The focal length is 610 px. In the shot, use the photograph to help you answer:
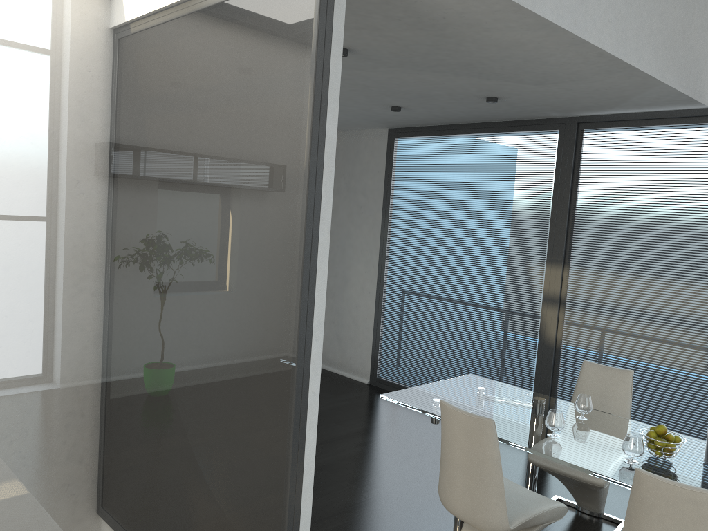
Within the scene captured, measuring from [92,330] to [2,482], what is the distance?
1.33ft

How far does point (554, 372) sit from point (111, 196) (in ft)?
14.1

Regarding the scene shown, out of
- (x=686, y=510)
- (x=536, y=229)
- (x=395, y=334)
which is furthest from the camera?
(x=395, y=334)

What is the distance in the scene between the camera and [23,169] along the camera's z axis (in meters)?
1.42

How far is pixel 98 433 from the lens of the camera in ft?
5.30

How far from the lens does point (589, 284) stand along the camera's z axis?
15.8 feet

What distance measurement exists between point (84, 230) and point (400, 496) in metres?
3.09

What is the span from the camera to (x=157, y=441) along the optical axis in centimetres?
174

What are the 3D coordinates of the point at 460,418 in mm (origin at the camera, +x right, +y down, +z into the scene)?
(485, 700, 2803)

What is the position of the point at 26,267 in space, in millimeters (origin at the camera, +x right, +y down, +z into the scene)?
(-774, 6, 1449)

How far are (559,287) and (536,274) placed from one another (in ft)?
0.78

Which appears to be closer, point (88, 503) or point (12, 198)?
point (12, 198)

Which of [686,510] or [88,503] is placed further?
[686,510]

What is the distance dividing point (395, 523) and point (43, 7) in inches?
127

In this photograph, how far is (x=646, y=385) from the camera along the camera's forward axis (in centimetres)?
451

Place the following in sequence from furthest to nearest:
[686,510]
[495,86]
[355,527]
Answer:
[495,86]
[355,527]
[686,510]

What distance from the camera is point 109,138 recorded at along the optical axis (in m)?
1.55

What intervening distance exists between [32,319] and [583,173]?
14.3 ft

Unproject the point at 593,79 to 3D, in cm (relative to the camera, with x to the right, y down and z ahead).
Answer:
(142, -110, 364)

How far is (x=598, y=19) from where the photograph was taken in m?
2.94

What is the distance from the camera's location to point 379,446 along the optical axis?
483cm

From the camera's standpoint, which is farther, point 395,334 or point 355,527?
point 395,334

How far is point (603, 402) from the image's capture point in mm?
3854
